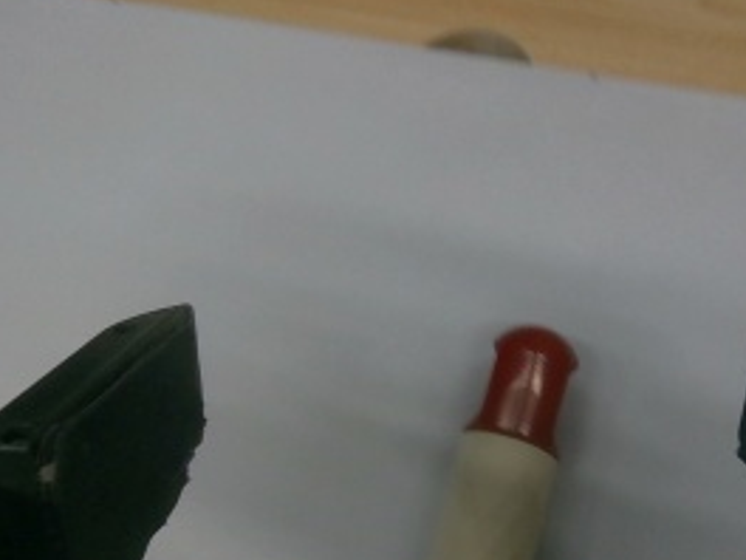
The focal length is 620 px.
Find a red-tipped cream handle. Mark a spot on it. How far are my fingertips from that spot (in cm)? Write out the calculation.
Where the fingertips would meet: pixel (457, 338), depth ≈ 11.2 cm
Red-tipped cream handle: pixel (495, 510), depth ≈ 13.3 cm
Ahead = object depth − fingertip depth = 13.3 − 11.2 = 2.1 cm
Right of the fingertips ≈ 1.0 cm
Down from the fingertips ≈ 3.9 cm
Distance = √(ahead² + right² + down²) = √(2.1² + 1.0² + 3.9²) = 4.5 cm
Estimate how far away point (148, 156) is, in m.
0.211
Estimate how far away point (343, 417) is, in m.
0.163
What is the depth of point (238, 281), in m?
0.185
